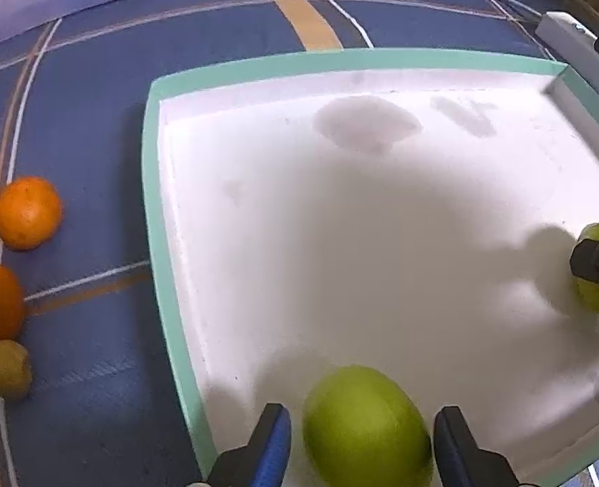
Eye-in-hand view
In terms of depth, which comes first from the camera: the point at (465, 483) or the point at (363, 20)?
Answer: The point at (465, 483).
In terms of depth, which comes first from the camera: the point at (131, 114) or the point at (463, 307)?
Answer: The point at (463, 307).
In terms of depth, which comes first from the camera: the point at (203, 141) or the point at (595, 59)?
Answer: The point at (203, 141).
the camera and the point at (193, 4) less than 20 inches apart? Yes or no?
Answer: Yes.
